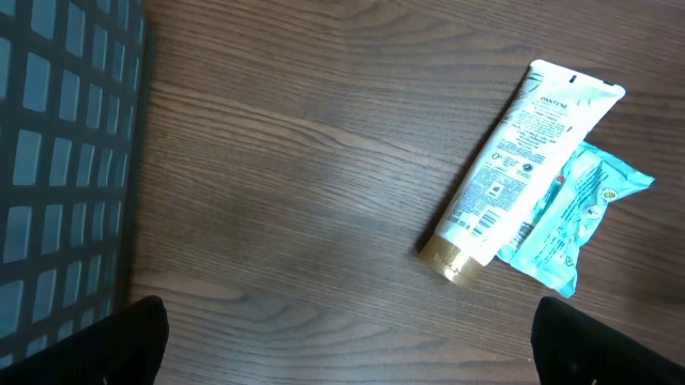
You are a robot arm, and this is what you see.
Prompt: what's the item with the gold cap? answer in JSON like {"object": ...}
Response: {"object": "white Pantene tube"}

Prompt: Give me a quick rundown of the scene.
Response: A dark brown wood-grain surface is seen from above, with a white tube and a light blue packet lying together on the right. Part of a dark basket with a grid of openings shows along the left edge. Two black gripper fingers poke in at the bottom corners.

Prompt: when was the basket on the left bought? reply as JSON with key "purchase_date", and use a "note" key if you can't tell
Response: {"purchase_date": null, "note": "can't tell from the photo when the basket was bought"}

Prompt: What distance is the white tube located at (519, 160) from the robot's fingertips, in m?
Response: About 0.246 m.

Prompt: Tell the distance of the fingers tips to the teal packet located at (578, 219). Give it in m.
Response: About 0.268 m.

